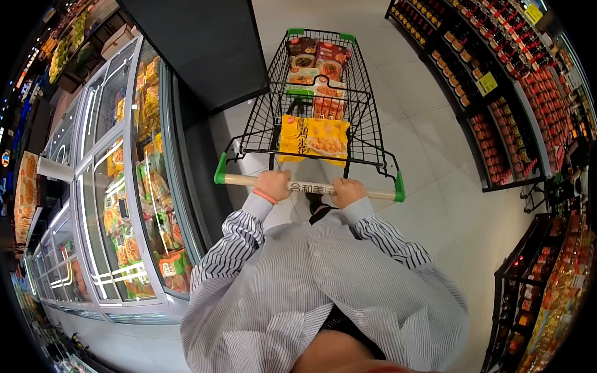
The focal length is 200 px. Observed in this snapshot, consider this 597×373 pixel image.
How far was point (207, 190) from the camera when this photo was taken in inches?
52.31

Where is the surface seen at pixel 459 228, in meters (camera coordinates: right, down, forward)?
(1.418, 0.376, 1.314)

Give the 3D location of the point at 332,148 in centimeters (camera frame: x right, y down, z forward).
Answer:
(12.0, -13.5, 69.3)

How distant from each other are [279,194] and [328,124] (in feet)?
1.219

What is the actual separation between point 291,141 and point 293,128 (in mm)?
52

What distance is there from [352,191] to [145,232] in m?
0.708

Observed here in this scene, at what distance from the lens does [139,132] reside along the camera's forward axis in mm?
943

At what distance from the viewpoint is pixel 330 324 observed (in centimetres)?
16.5

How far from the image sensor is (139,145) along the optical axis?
101.5cm

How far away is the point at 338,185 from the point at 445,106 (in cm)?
191.5

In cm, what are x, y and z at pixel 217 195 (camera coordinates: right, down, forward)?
(-58.0, 6.9, 135.3)

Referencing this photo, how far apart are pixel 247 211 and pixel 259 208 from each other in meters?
0.031

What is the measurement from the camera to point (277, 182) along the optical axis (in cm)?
48.3

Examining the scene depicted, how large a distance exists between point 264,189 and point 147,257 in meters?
0.506

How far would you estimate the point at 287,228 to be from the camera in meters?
0.523

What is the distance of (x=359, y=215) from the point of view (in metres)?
0.469

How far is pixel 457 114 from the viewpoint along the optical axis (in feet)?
4.771

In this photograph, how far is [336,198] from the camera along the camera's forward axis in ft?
1.646
